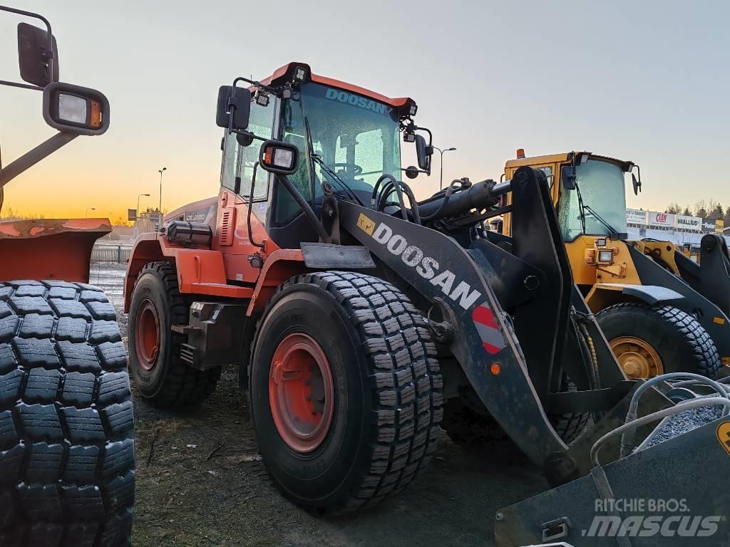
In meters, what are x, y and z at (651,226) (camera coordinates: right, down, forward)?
(24.81, -4.04, 48.94)

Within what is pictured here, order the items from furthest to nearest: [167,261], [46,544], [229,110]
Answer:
[167,261], [229,110], [46,544]

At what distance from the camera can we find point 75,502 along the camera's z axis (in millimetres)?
1670

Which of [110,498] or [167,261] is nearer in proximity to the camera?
[110,498]

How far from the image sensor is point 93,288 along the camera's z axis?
1.99m

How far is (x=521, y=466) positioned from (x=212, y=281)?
2.90 m

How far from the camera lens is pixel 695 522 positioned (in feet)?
5.76

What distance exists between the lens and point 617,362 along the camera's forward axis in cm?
344

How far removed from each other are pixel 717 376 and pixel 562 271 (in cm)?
101

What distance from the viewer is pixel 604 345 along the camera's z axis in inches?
138

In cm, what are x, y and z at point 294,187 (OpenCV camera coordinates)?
(-50, -61, 403)

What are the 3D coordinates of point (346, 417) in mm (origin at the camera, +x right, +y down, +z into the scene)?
(-98, 746, 2926)

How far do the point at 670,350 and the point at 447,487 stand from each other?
302 centimetres

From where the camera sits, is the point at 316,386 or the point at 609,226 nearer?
the point at 316,386

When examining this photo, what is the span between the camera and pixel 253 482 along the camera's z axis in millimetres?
3582

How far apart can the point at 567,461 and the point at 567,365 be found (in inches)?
39.0

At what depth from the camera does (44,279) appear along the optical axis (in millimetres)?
1992

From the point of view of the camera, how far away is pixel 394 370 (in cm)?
286

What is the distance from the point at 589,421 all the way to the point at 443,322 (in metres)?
2.20

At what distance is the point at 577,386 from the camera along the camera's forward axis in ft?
11.1

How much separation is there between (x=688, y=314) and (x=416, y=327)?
13.7 ft

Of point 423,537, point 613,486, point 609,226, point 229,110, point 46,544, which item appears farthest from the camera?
point 609,226

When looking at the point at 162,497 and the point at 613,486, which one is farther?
the point at 162,497
